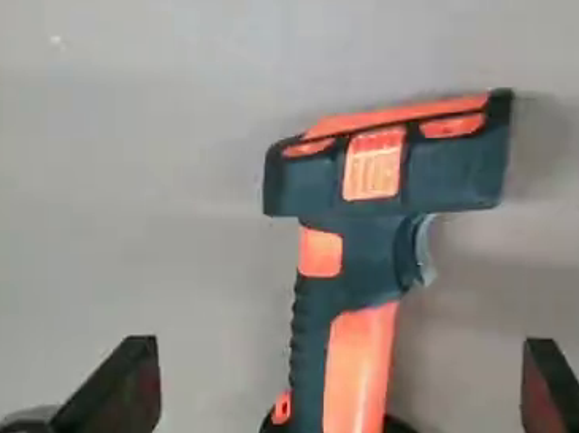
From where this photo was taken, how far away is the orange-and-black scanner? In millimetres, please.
~224 mm
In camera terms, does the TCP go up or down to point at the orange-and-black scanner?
up
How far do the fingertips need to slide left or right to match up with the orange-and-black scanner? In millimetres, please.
right by 3 mm
